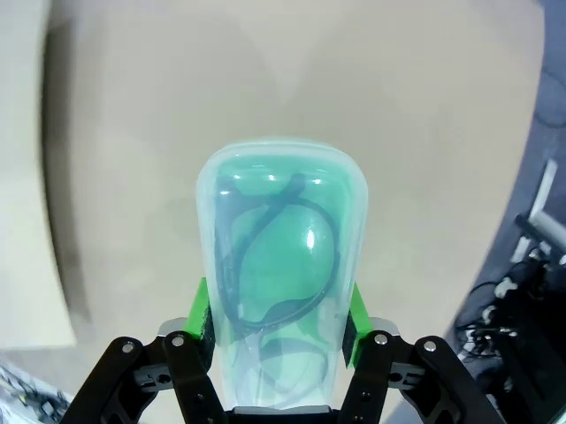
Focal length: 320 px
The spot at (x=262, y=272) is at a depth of 0.123 meters.
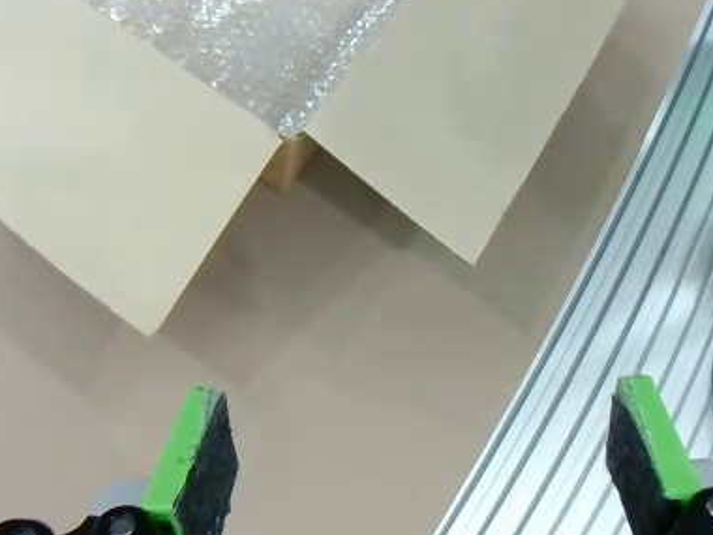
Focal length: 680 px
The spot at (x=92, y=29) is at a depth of 0.348 meters.
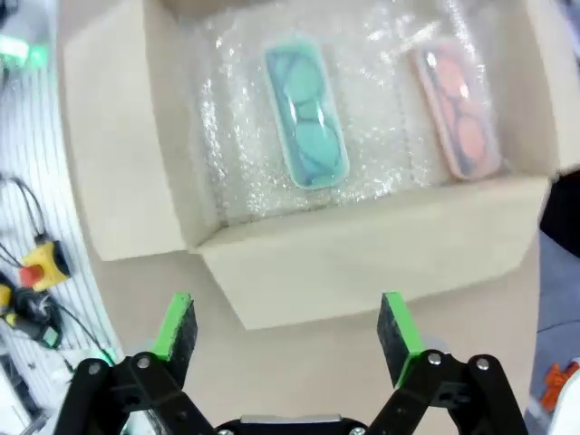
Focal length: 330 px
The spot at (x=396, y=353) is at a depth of 0.110 meters.
